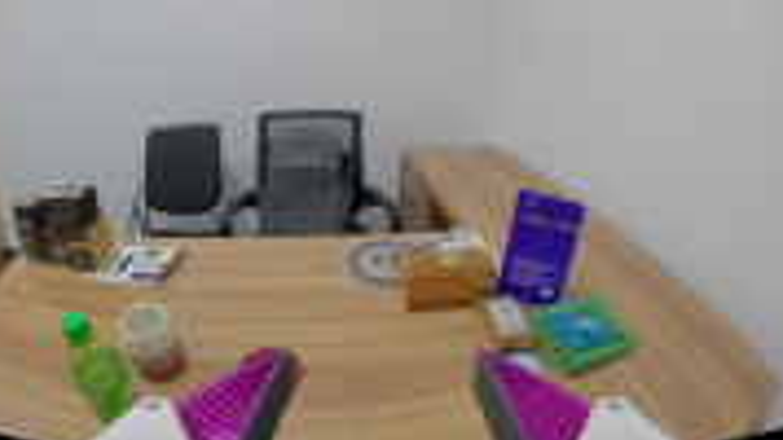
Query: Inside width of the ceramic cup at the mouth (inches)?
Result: Approximately 2.7 inches
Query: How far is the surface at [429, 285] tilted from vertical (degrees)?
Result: Approximately 1 degree
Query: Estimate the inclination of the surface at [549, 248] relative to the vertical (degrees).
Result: Approximately 8 degrees
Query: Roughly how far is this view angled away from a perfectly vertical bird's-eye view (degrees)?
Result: Approximately 65 degrees
